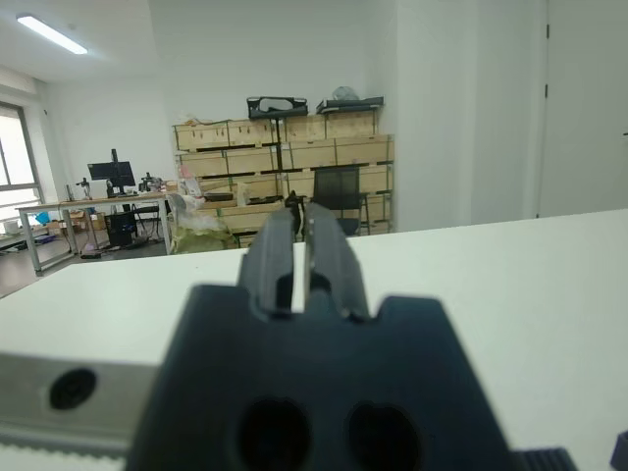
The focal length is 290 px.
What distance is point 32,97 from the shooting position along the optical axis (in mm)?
4618

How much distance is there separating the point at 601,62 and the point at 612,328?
2.55m

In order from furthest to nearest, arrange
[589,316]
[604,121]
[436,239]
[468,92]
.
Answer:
[468,92], [604,121], [436,239], [589,316]

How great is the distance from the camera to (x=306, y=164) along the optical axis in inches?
100.84

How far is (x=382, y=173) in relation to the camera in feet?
8.67

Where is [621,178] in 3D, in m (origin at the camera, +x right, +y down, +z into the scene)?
(2.037, -0.370, 1.739)

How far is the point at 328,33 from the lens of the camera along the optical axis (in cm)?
293.5

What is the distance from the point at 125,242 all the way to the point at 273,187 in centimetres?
228.0

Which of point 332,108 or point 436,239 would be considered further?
point 332,108

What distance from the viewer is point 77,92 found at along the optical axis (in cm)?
460.7

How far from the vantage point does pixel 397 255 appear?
0.52 meters

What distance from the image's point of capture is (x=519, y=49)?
7.298 ft

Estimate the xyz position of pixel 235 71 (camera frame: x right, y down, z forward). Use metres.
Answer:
(-0.644, -1.735, 3.025)

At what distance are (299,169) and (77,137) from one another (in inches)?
172.30

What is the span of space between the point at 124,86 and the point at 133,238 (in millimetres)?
2544

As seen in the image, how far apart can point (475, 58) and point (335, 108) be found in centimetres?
114.6

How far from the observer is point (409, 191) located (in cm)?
252.8

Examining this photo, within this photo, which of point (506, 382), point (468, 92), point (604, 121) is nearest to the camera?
point (506, 382)

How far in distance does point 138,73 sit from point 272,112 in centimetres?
334.3

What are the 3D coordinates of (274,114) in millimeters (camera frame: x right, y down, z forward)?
(-196, -1074, 2532)

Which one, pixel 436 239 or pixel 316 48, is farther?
pixel 316 48

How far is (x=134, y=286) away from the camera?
49.3cm

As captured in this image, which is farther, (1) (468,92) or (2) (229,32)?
(2) (229,32)
